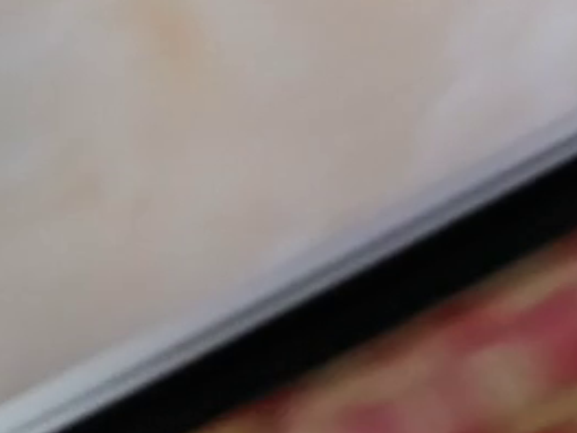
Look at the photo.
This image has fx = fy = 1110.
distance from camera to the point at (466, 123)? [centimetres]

15.9

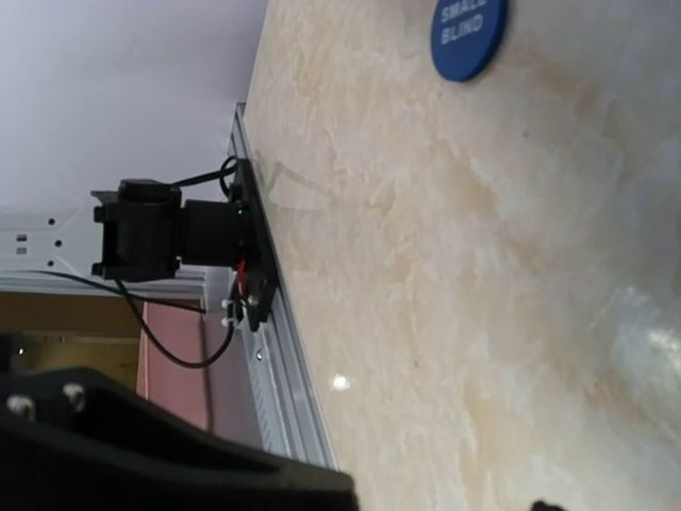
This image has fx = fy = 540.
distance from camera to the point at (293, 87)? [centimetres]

43.0

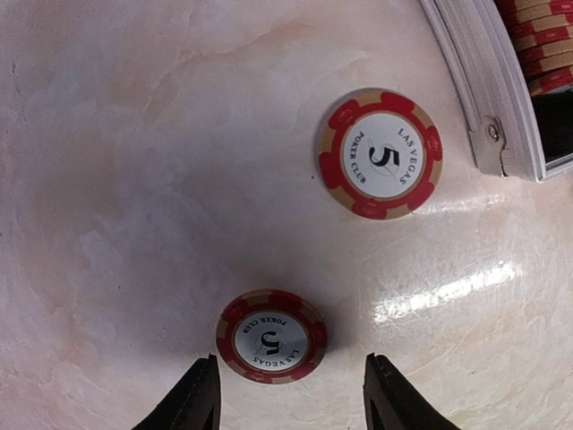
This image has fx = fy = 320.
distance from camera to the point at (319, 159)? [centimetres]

9.5

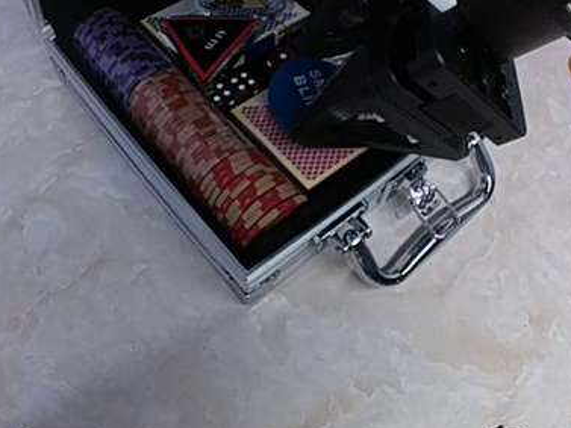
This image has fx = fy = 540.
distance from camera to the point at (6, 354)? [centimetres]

23.5

